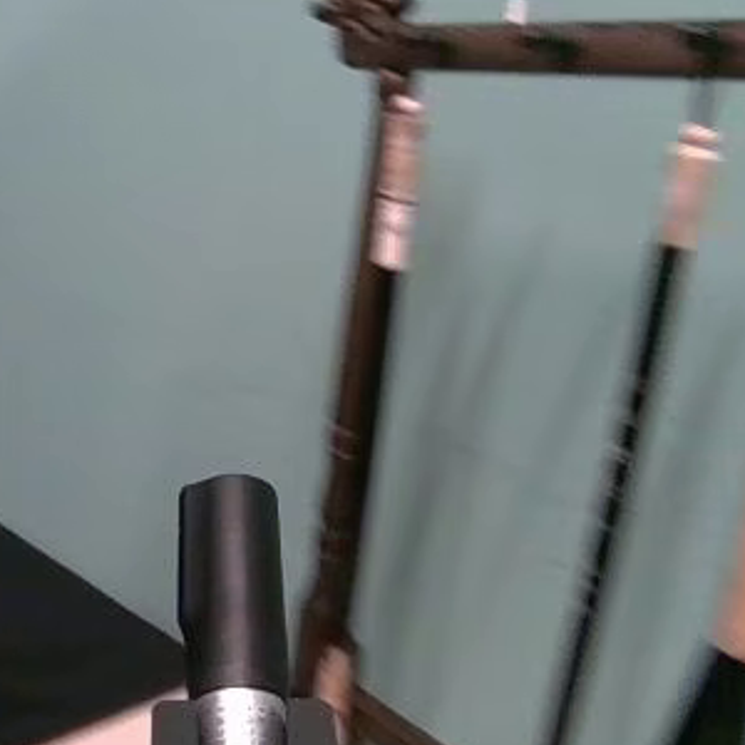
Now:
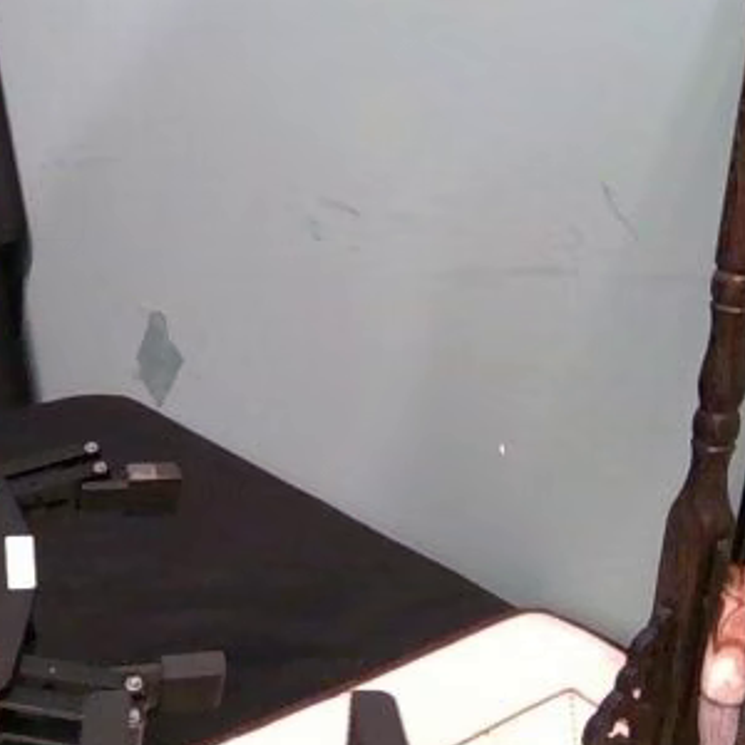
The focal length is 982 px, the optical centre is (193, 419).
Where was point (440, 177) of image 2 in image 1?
[177, 301]
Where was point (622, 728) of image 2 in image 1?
out of view
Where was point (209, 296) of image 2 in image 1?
out of view
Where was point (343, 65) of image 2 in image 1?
[106, 194]
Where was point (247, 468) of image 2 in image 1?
[5, 534]
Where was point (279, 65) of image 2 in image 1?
[54, 183]
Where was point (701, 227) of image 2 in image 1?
hidden
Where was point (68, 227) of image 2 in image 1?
out of view
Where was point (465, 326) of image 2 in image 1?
[190, 428]
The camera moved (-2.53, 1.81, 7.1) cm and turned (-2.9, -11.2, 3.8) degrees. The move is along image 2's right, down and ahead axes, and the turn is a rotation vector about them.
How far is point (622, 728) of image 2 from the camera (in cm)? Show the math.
Same point in image 1: out of view, so can't triangulate
Estimated depth ≈ 30.0 cm
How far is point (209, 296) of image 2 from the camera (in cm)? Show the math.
Same point in image 1: out of view, so can't triangulate
Estimated depth ≈ 64.0 cm
